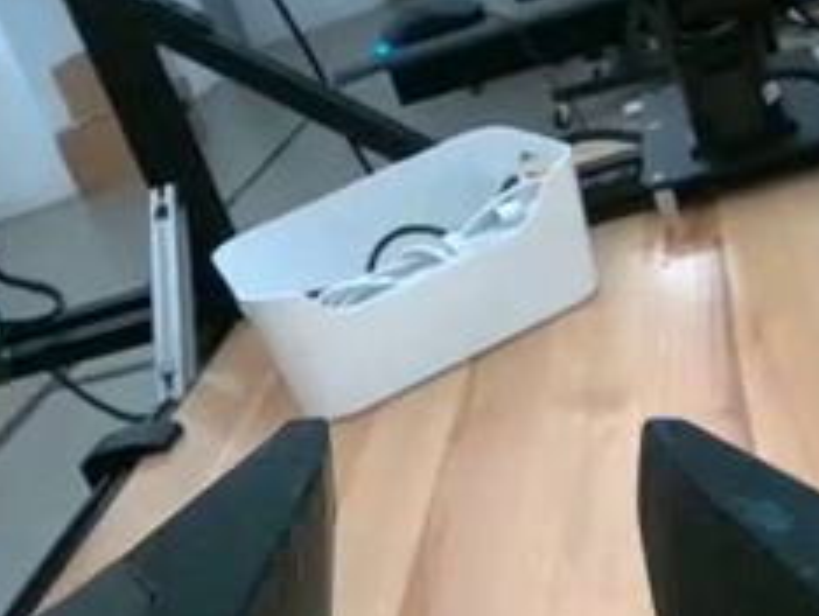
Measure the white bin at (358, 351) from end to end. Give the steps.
True size ≈ 18.1 cm
Edge pixels: (268, 338), (579, 193)
Size in the image = sqrt((579 - 268)^2 + (338 - 193)^2) = 343 px
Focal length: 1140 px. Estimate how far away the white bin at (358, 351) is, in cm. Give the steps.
Distance from the camera = focal length * true size / size in the image = 1140 * 18.1 / 343 = 60.2 cm
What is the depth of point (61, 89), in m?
5.18
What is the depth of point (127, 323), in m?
0.84
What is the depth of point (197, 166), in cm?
77.5
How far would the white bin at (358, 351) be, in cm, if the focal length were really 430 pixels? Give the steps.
Distance from the camera = focal length * true size / size in the image = 430 * 18.1 / 343 = 22.7 cm
